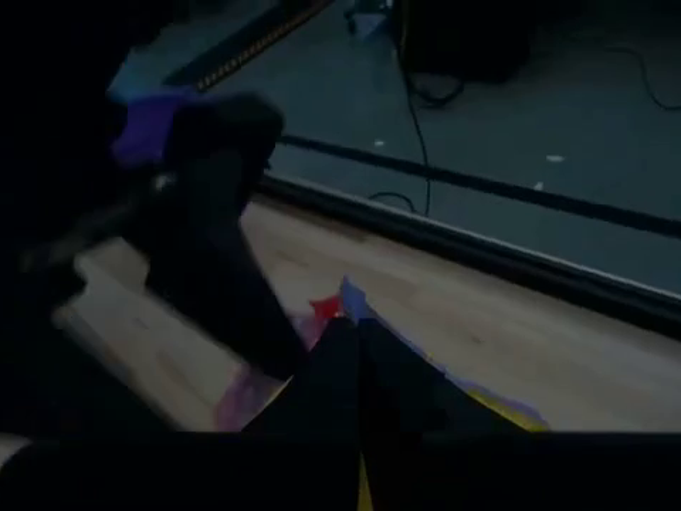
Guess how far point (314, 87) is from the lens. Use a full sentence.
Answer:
Measured from the camera, point (314, 87) is 2.67 m away.
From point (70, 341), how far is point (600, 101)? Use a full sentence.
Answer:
The vector from point (70, 341) to point (600, 101) has a length of 2.25 m.
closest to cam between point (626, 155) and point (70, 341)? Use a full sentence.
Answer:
Of point (626, 155) and point (70, 341), the shallower in depth is point (70, 341).
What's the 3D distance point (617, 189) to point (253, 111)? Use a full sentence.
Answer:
Point (617, 189) and point (253, 111) are 1.73 m apart.
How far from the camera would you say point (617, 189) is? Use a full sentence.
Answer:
The distance between the lens and point (617, 189) is 1.60 m.
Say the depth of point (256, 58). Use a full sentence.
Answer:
In this image, the depth of point (256, 58) is roughly 3.20 m.
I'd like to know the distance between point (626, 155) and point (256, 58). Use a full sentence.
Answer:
The 3D distance between point (626, 155) and point (256, 58) comes to 2.43 m.
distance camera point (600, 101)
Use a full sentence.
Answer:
The range from the camera to point (600, 101) is 1.94 m.
